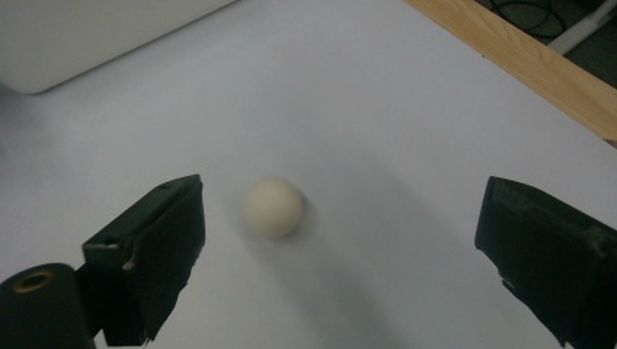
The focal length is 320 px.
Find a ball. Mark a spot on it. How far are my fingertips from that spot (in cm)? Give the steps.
Where the fingertips would meet: pixel (333, 192), depth ≈ 11.2 cm
Ball: pixel (272, 208), depth ≈ 19.9 cm
Forward = object depth − fingertip depth = 19.9 − 11.2 = 8.7 cm
Right of the fingertips ≈ -3.1 cm
Down from the fingertips ≈ 1.5 cm
Total distance = √(forward² + right² + down²) = √(8.7² + (-3.1)² + 1.5²) = 9.4 cm
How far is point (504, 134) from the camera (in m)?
0.28
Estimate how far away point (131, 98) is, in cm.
27.7
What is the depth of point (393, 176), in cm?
25.3
